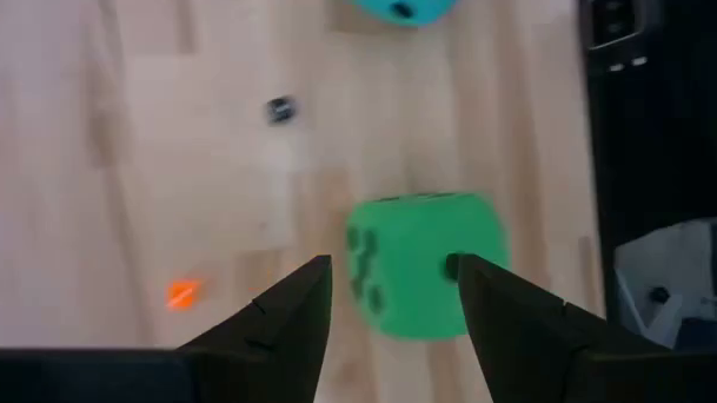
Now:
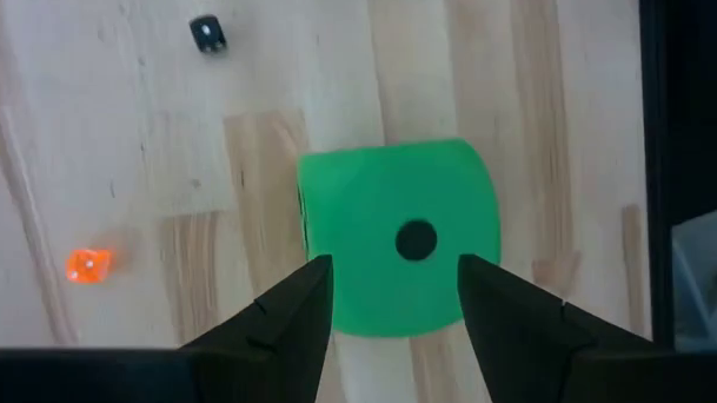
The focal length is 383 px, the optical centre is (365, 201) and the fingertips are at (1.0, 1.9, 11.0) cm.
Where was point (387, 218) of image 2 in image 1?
[430, 251]
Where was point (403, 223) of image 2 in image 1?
[443, 255]
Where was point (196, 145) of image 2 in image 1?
[266, 195]
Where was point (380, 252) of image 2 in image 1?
[428, 276]
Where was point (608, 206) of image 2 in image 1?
[569, 237]
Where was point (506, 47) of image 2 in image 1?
[495, 119]
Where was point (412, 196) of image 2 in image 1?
[445, 234]
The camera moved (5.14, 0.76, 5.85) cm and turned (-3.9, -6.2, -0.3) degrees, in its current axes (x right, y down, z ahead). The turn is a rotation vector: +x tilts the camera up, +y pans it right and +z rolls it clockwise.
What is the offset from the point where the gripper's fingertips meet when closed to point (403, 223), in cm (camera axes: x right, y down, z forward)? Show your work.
Same point in image 1: (443, 255)
Lens distortion: small
Corrected for the turn = (443, 255) rotated by (3.9, 6.2, 0.3) degrees = (486, 230)
Parallax in x = 486 - 403 = 83 px
Pixels from centre = 486 - 365 = 121 px
Depth = (focal length · move right - pixels from centre · move ahead) / parallax = (383 · 5.14 - 121 · 5.85) / 83 = (1968.62 - 707.85) / 83 = 1260.77 / 83 = 15.2 cm
Right of the camera = (x - centre x) · depth / focal length = (403 - 365) · 15.2 / 383 = 1.5 cm
Down from the camera = (y - centre y) · depth / focal length = (223 - 201) · 15.2 / 383 = 0.9 cm
Offset = (right, down, depth) - fingertips = (1.5, 0.9, 15.2) - (1.0, 1.9, 11.0) = (0.5, -1.0, 4.2) cm
Would the fingertips close on that exact spot? no
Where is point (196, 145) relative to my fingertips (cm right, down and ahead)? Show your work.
Same point in image 1: (266, 195)
Lens distortion: small
Corrected for the turn = (266, 195) rotated by (3.9, 6.2, 0.3) degrees = (309, 169)
Parallax in x = 309 - 196 = 113 px
Pixels from centre = 309 - 365 = -56 px
Depth = (focal length · move right - pixels from centre · move ahead) / parallax = (383 · 5.14 - (-56) · 5.85) / 113 = (1968.62 - (-327.6)) / 113 = 2296.22 / 113 = 20.3 cm
Right of the camera = (x - centre x) · depth / focal length = (196 - 365) · 20.3 / 383 = -9.0 cm
Down from the camera = (y - centre y) · depth / focal length = (145 - 201) · 20.3 / 383 = -3.0 cm
Offset = (right, down, depth) - fingertips = (-9.0, -3.0, 20.3) - (1.0, 1.9, 11.0) = (-10.0, -4.9, 9.3) cm
Would the fingertips close on that exact spot? no
